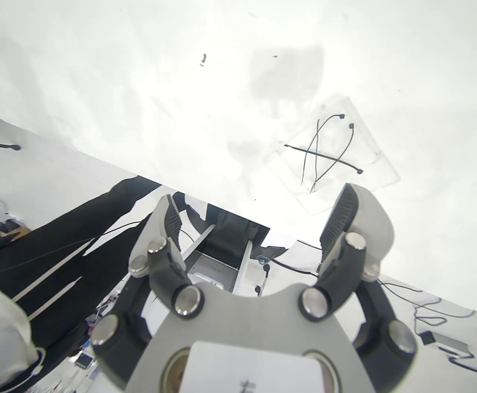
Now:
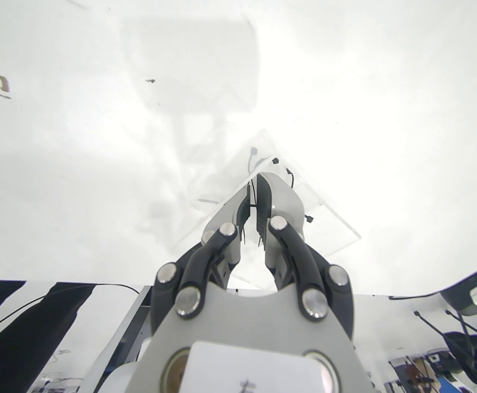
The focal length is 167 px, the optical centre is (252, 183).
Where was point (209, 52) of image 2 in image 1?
[316, 37]
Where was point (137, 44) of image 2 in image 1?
[275, 34]
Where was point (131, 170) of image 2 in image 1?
[245, 115]
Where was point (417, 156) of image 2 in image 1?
out of view
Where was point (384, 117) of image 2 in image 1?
[448, 86]
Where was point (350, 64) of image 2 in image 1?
[420, 42]
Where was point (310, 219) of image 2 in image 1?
[361, 171]
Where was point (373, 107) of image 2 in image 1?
[437, 77]
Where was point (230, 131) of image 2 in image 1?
[314, 92]
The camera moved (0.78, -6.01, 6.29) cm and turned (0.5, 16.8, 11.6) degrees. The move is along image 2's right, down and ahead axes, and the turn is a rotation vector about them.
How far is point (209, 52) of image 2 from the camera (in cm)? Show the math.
Same point in image 1: (316, 37)
Lens distortion: small
With the camera's turn undone = (316, 37) rotated by (-0.5, -16.8, -11.6) degrees = (236, 41)
Disparity in x = 236 − 209 = 27 px
Pixels from centre = 236 − 252 = -16 px
Depth = (focal length × move right − pixels from centre × move ahead) / disparity = (167 × 0.78 − (-16) × 6.29) / 27 = (130.26 − (-100.64)) / 27 = 230.9 / 27 = 8.6 cm
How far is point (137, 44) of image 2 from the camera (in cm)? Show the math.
Same point in image 1: (275, 34)
Lens distortion: small
With the camera's turn undone = (275, 34) rotated by (-0.5, -16.8, -11.6) degrees = (195, 36)
Disparity in x = 195 − 137 = 58 px
Pixels from centre = 195 − 252 = -57 px
Depth = (focal length × move right − pixels from centre × move ahead) / disparity = (167 × 0.78 − (-57) × 6.29) / 58 = (130.26 − (-358.53)) / 58 = 488.79 / 58 = 8.4 cm
